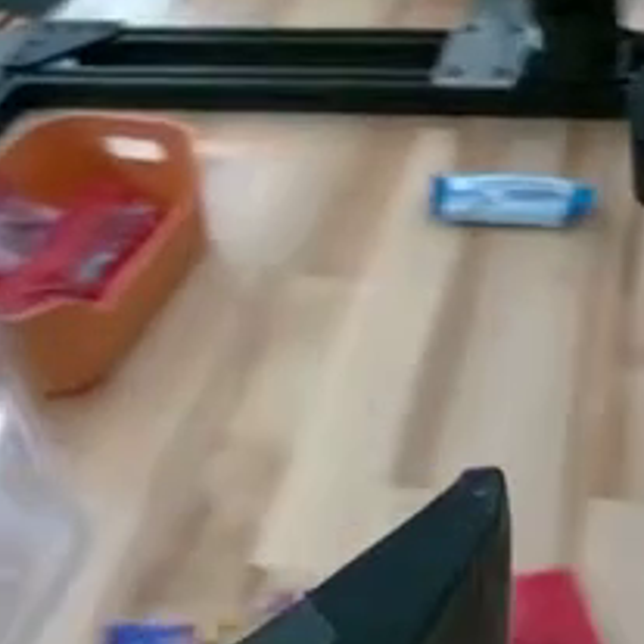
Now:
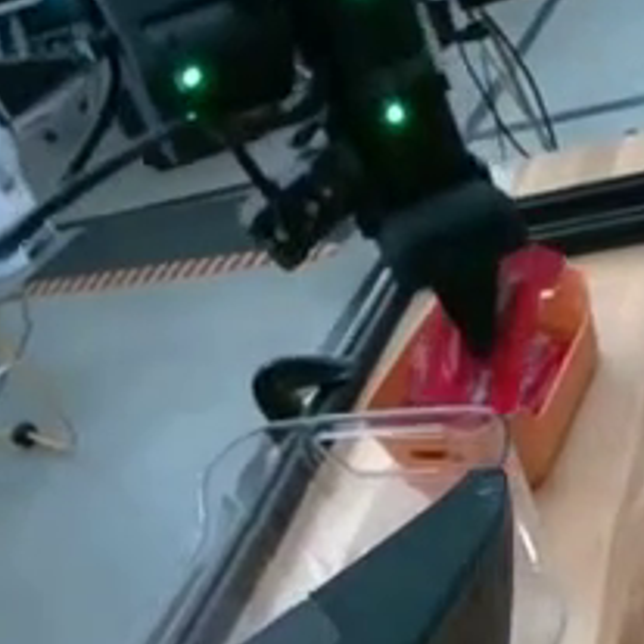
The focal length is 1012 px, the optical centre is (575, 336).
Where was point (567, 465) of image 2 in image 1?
[135, 364]
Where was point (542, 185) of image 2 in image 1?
[206, 19]
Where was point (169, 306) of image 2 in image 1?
out of view
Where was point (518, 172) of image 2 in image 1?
out of view
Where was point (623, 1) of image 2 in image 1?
out of view
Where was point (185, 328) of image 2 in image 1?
out of view
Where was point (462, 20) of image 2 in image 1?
out of view
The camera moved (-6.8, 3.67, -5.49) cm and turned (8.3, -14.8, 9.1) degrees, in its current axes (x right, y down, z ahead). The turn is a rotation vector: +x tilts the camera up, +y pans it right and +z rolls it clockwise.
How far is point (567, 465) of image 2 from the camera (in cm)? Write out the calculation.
Match in image 1: (135, 364)
Lens distortion: small
Corrected for the turn = (135, 364) rotated by (-8.3, 14.8, -9.1) degrees = (435, 551)
Disparity in x = 435 - 567 = -132 px
Pixels from centre = 435 - 575 = -140 px
Depth = (focal length * move right - pixels from centre * move ahead) / disparity = (1012 * (-6.8) - (-140) * (-5.49)) / (-132) = (-6881.6 - 768.6) / (-132) = -7650.2 / (-132) = 58.0 cm
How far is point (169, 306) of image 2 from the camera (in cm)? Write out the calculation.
Match in image 1: out of view, so can't triangulate
Estimated depth: about 317.9 cm
